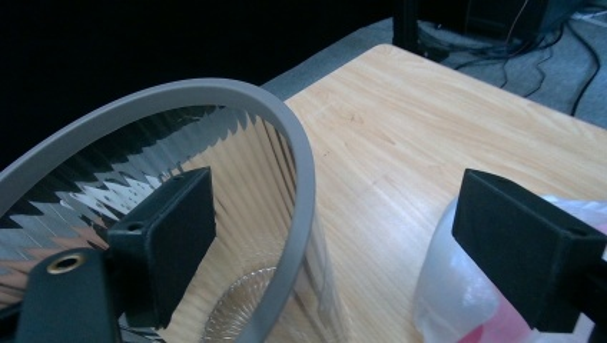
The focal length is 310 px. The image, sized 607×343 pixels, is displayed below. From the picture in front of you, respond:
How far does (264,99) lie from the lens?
0.562 feet

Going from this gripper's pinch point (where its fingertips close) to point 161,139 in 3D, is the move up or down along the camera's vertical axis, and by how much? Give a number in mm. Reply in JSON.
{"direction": "up", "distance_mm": 30}

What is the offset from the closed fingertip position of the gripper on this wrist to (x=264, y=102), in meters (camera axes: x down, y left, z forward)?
(-0.044, 0.030, 0.058)

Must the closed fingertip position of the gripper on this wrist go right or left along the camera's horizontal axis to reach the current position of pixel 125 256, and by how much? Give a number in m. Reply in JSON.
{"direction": "left", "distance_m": 0.046}

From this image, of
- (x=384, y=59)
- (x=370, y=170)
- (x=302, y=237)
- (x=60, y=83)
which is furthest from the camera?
(x=60, y=83)

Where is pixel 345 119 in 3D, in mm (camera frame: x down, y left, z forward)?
(-88, -73, 530)

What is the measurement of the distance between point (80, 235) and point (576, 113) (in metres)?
1.529

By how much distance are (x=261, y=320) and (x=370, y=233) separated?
0.991 ft

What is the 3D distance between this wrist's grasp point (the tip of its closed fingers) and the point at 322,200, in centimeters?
32.4

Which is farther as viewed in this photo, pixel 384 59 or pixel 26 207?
pixel 384 59

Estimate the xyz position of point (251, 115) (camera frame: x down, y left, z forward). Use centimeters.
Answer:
(-3.4, 3.2, 19.0)

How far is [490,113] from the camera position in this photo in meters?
0.464

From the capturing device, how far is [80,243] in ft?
0.688

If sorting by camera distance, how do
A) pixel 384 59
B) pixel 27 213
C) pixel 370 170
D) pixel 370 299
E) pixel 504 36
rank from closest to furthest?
pixel 27 213 < pixel 370 299 < pixel 370 170 < pixel 384 59 < pixel 504 36

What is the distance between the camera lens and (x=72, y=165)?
213mm

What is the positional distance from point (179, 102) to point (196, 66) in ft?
3.745

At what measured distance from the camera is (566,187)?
0.364 meters

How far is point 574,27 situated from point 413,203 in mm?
1719

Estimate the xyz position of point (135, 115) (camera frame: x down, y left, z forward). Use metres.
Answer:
(-0.039, 0.117, 0.216)

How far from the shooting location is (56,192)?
0.685 feet

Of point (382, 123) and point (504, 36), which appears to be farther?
point (504, 36)

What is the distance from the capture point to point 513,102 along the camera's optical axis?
0.467 meters

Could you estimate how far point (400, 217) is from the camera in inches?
15.33

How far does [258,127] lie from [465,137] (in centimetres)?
36.5

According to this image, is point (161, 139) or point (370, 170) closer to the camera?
point (161, 139)

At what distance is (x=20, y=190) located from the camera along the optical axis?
197 mm

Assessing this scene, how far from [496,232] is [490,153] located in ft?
1.304
